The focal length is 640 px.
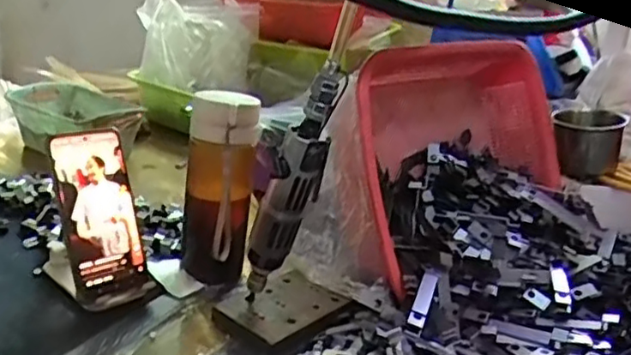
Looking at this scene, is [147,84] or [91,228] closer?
[91,228]

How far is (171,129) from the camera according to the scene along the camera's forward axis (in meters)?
1.204

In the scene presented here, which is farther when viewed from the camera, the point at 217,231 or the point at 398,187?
the point at 398,187

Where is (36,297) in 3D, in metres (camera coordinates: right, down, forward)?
(-0.283, 0.122, 0.646)

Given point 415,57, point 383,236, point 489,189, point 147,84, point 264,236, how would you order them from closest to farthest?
point 264,236
point 383,236
point 415,57
point 489,189
point 147,84

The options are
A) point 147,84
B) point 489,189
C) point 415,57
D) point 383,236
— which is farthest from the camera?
point 147,84

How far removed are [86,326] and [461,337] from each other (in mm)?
361

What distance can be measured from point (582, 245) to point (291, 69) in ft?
2.615

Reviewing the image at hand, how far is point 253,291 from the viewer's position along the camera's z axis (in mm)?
633

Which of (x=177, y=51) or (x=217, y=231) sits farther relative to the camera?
(x=177, y=51)

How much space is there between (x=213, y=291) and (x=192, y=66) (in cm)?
69.0

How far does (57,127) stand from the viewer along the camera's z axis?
0.979 m

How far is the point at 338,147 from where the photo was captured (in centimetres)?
68.0

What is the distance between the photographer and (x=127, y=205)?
0.649 meters

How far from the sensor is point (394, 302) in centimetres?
66.0

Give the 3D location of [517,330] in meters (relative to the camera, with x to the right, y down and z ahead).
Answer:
(0.195, 0.148, 0.617)

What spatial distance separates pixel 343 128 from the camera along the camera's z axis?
0.668m

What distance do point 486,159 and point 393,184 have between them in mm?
167

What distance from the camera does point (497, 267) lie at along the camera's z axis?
0.681m

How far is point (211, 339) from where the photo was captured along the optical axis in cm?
60.9

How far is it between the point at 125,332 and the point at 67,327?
0.177ft

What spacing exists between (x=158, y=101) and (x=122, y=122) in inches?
5.80

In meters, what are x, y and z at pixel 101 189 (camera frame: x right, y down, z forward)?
(-0.212, 0.011, 0.632)
